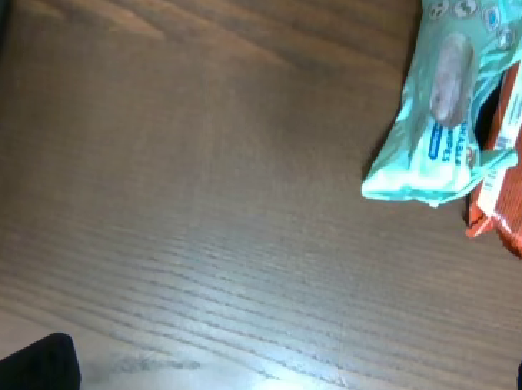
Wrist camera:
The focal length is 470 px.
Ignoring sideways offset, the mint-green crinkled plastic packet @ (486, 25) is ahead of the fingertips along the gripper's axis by 16 centimeters.
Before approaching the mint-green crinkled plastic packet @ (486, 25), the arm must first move 9 centimeters to the right and 5 centimeters up.
